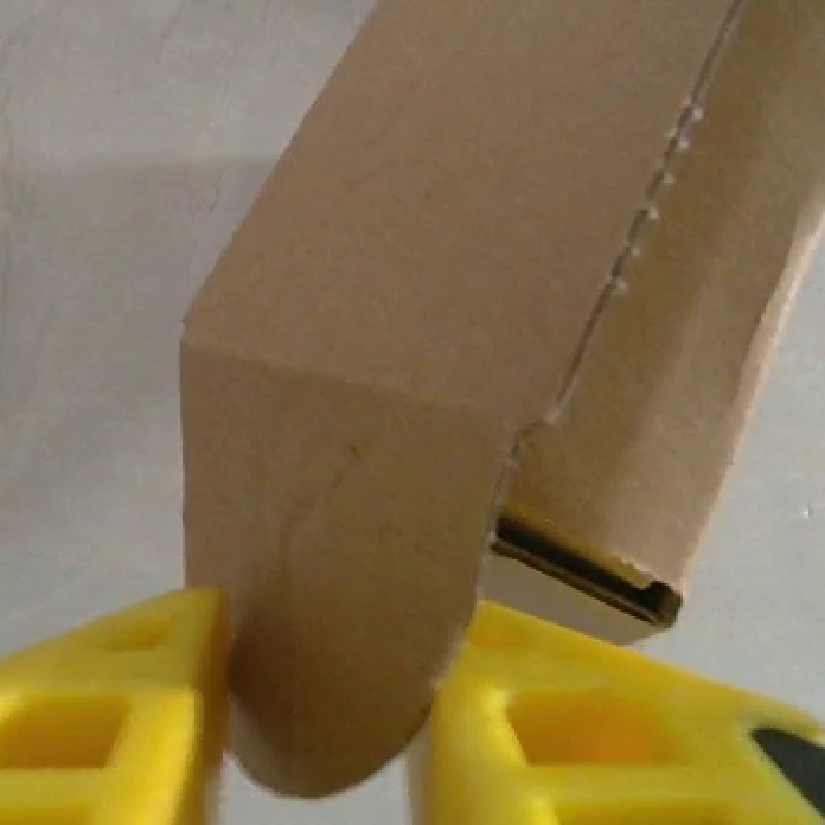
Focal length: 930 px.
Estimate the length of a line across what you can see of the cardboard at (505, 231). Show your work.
Actual size ~ 5.0 cm
Edge pixels: (290, 149), (773, 333)
Size in the image = sqrt((773 - 290)**2 + (333 - 149)**2) = 517 px
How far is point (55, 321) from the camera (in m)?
0.32
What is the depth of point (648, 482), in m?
0.09
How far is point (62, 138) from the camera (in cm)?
33.2
